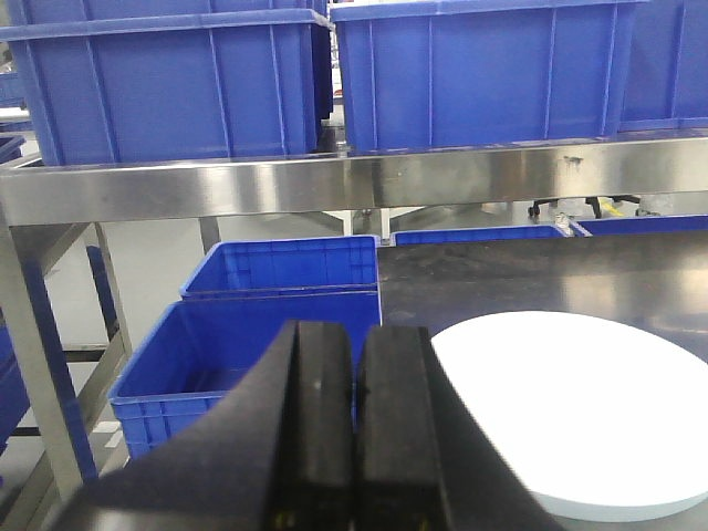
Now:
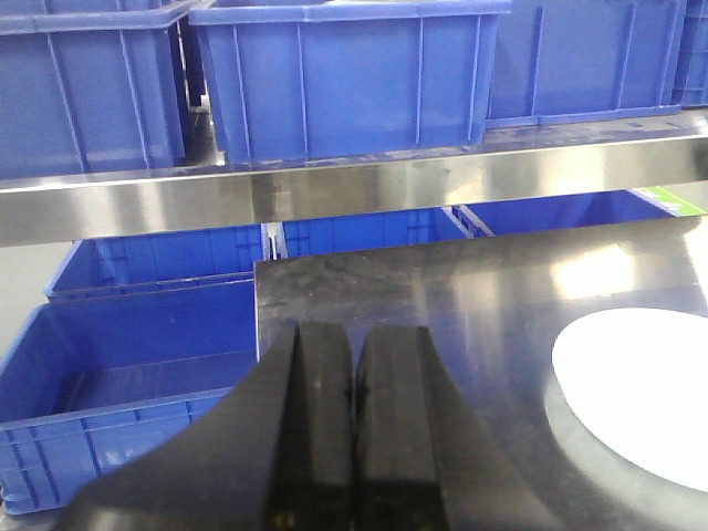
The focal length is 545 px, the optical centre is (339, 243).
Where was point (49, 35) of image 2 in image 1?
[211, 31]
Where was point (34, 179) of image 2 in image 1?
[185, 161]
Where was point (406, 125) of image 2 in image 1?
[534, 118]
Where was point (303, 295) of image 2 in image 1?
[425, 274]
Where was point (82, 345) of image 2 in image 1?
[207, 342]
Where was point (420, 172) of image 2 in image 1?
[550, 159]
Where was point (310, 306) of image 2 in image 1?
[432, 283]
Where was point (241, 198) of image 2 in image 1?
[366, 181]
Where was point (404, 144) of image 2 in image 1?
[532, 136]
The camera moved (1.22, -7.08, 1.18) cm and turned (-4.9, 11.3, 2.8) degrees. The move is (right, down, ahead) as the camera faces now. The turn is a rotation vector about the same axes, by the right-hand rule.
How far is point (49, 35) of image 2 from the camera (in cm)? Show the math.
Match in image 1: (211, 31)
Lens distortion: small
Corrected for the turn = (211, 31) rotated by (4.9, -11.3, -2.8) degrees = (70, -33)
Parallax in y = -33 - 35 = -68 px
Pixels from centre = -33 - 243 = -276 px
Depth = (focal length × move down - pixels from centre × move ahead) / parallax = (545 × (-7.08) - (-276) × 1.18) / (-68) = (-3858.6 - (-325.68)) / (-68) = -3532.92 / (-68) = 52.0 cm
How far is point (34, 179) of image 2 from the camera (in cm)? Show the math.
Match in image 1: (185, 161)
Lens distortion: small
Corrected for the turn = (185, 161) rotated by (4.9, -11.3, -2.8) degrees = (51, 115)
Parallax in y = 115 - 179 = -64 px
Pixels from centre = 115 - 243 = -128 px
Depth = (focal length × move down - pixels from centre × move ahead) / parallax = (545 × (-7.08) - (-128) × 1.18) / (-64) = (-3858.6 - (-151.04)) / (-64) = -3707.56 / (-64) = 57.9 cm
